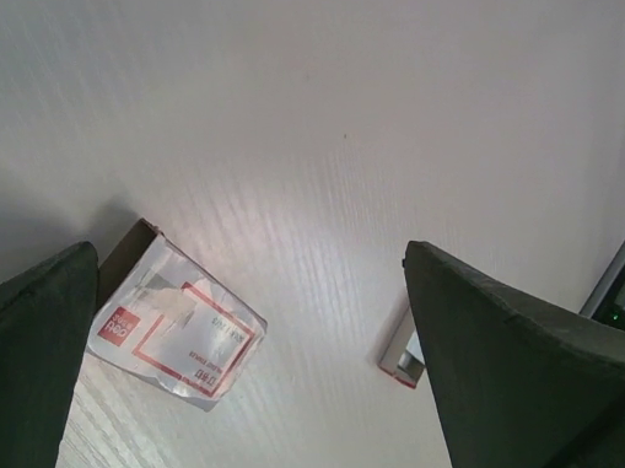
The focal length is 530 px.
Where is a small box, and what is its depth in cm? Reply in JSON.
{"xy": [178, 332], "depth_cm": 16.5}
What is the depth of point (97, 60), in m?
0.139
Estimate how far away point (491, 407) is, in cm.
9.6
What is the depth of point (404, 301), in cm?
29.3
